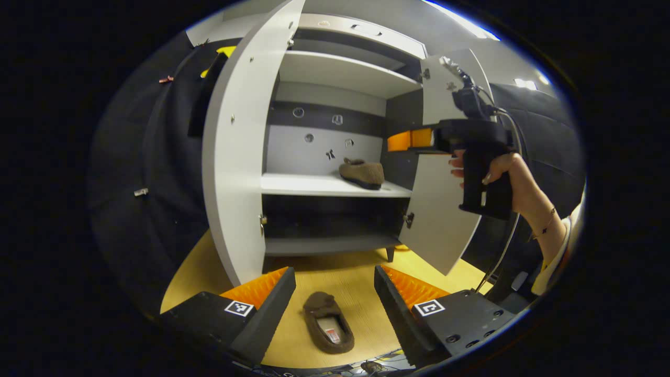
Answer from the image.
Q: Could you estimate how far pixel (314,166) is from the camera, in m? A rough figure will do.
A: 0.68 m from the camera.
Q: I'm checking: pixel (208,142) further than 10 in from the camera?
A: no
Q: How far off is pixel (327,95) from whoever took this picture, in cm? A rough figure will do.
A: It's roughly 59 cm from the lens.
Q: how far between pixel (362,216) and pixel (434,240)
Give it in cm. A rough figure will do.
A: It comes to 37 cm.
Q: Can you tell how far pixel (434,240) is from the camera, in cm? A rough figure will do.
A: Roughly 40 cm from the viewpoint.
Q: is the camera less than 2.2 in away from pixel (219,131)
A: no
